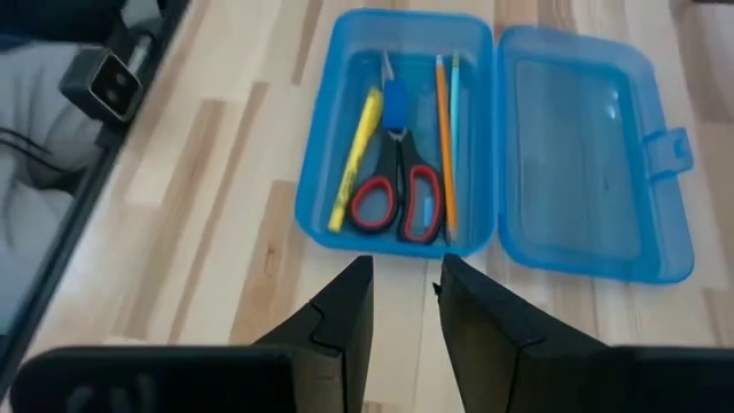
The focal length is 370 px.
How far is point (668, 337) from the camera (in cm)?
25.4
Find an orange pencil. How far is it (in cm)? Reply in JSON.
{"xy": [442, 95], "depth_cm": 32.9}
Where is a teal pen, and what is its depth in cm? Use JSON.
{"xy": [454, 63], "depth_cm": 34.2}
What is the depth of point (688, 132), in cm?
31.9
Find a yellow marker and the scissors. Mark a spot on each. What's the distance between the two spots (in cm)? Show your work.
Yellow marker: at (373, 104), depth ≈ 32.2 cm
Scissors: at (401, 162), depth ≈ 30.3 cm
Difference across the image ≈ 5.7 cm
Depth difference = 32.2 − 30.3 = 1.9 cm
Distance = √(difference across the image² + depth difference²) = √(5.7² + 1.9²) = 6.0 cm
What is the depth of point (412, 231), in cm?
28.4
